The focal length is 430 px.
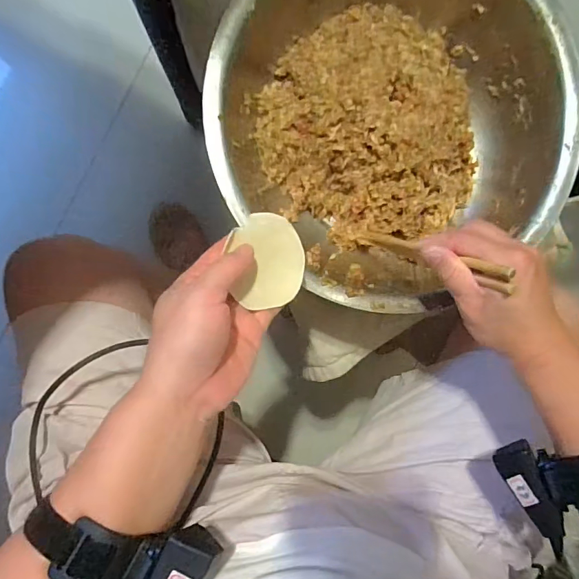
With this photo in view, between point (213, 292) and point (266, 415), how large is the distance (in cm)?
70.2

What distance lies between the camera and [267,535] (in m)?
0.312

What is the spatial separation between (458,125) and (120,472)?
0.440 meters

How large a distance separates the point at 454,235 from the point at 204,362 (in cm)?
21.3

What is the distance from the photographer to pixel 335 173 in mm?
479

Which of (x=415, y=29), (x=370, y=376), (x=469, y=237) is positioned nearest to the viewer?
(x=469, y=237)

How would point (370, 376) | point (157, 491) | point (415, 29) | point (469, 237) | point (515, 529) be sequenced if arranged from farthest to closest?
1. point (370, 376)
2. point (415, 29)
3. point (515, 529)
4. point (469, 237)
5. point (157, 491)

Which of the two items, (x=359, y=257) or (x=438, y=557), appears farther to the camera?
(x=359, y=257)

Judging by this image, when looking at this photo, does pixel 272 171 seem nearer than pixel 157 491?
No

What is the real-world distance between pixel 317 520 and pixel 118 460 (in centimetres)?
15.5

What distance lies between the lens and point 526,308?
1.006 feet

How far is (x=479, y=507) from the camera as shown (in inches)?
15.45

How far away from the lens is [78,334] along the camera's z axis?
1.361ft

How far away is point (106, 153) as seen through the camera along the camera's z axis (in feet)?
3.210

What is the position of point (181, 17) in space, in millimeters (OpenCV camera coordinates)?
(-116, -290, 521)

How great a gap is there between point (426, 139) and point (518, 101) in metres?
0.107

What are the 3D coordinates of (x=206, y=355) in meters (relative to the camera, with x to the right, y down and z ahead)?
(-0.052, 0.044, 0.275)

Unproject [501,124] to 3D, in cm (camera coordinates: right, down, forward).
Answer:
(23.1, -17.5, 48.7)

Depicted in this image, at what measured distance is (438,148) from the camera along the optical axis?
0.459 m

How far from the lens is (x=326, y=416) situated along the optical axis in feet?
3.050

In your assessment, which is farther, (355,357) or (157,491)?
(355,357)

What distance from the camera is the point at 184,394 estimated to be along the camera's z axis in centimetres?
26.9

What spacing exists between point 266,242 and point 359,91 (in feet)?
0.699
